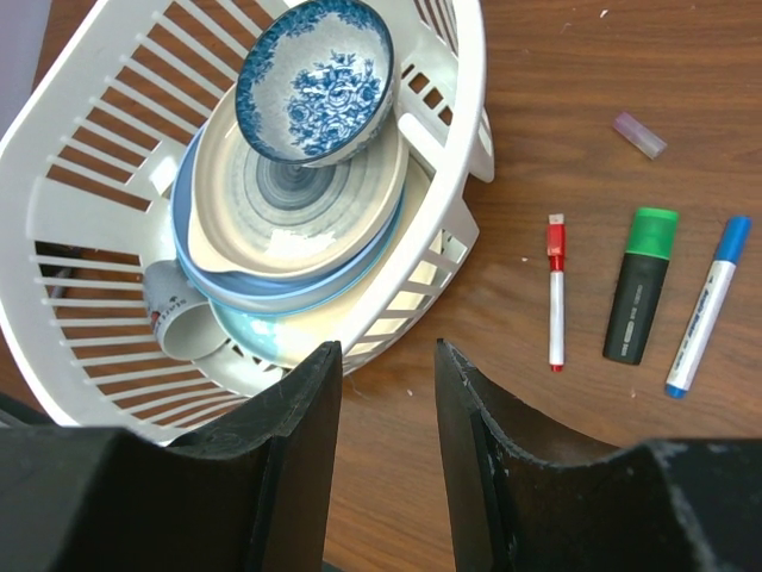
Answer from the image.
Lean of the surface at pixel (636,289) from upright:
82 deg
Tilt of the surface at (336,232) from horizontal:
6 deg
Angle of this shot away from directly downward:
26 deg
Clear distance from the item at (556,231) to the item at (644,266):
2.6 cm
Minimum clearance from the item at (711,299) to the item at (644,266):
1.8 cm
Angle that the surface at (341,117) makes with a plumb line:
86 deg
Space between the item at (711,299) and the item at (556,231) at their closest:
6.4 cm
